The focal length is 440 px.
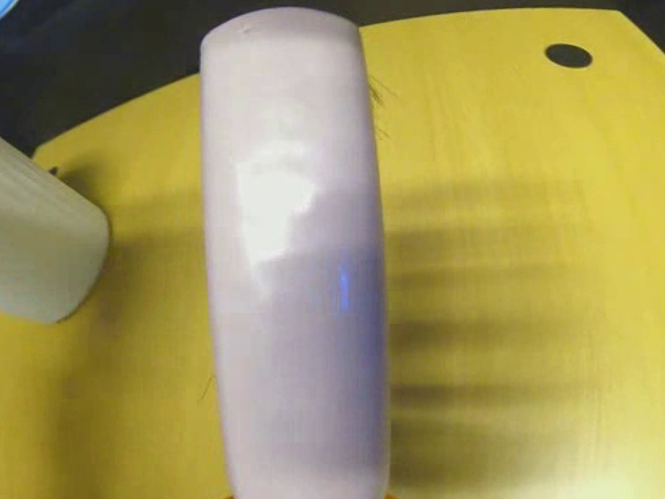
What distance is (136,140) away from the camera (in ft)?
1.945

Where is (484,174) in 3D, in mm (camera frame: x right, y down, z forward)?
(133, -77, 356)

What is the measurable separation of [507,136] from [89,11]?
626 mm

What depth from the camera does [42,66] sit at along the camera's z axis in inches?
23.02

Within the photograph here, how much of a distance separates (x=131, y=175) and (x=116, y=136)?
0.513ft

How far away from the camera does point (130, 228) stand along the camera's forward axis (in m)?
0.482

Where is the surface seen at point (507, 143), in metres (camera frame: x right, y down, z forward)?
(0.161, -0.115, 0.365)

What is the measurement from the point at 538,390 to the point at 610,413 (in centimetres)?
5.7

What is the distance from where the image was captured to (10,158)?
36.8 centimetres

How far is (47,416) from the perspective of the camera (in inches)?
15.05

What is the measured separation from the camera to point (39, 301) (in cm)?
40.0

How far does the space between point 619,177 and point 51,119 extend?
937mm

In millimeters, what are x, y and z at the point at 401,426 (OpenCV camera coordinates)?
(50, 137, 272)

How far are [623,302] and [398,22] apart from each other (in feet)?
1.678

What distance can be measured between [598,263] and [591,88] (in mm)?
240

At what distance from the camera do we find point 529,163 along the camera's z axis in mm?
347

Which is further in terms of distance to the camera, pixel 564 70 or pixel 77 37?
pixel 77 37

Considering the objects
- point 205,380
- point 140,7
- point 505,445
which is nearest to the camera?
point 505,445

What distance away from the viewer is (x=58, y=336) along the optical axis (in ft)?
1.434

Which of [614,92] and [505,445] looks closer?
[505,445]

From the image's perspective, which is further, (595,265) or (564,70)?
(564,70)

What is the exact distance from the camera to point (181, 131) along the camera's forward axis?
21.98 inches

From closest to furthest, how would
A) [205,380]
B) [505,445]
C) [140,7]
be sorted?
[505,445], [205,380], [140,7]
